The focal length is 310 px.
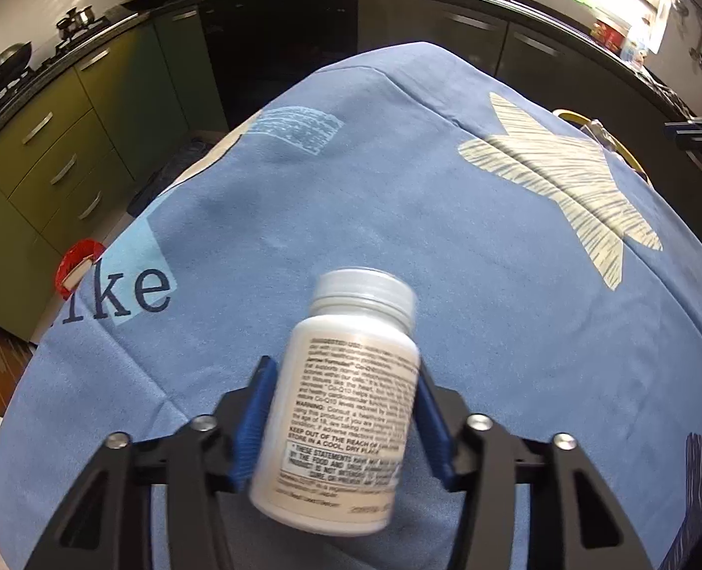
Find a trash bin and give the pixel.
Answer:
(632, 154)

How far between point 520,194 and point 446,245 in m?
0.081

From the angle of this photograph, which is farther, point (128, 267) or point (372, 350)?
point (128, 267)

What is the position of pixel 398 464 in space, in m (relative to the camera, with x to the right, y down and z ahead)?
(0.016, 0.057, 0.084)

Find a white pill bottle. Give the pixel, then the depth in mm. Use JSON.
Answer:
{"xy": [339, 400], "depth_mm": 83}

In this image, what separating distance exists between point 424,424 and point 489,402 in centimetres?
5.1

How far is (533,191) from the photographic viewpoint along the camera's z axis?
0.607 feet

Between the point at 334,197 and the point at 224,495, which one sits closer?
the point at 224,495

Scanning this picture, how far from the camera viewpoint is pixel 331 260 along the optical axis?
0.146 metres

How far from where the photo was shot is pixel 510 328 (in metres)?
0.137

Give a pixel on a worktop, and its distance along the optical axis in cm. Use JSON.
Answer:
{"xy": [389, 187], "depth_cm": 17.0}

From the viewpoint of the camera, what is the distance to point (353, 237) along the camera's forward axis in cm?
15.3

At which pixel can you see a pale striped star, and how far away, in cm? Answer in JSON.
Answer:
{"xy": [567, 176], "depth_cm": 20.0}

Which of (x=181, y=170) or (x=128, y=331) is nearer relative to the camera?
(x=128, y=331)

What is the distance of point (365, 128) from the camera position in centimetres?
18.6

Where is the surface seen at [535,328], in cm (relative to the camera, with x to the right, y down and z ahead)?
(9.6, 2.2, 13.7)

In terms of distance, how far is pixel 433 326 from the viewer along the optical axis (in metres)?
0.136

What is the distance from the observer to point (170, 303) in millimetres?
124

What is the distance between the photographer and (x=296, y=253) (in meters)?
0.145

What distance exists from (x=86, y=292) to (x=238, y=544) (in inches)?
5.38

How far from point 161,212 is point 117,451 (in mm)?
118
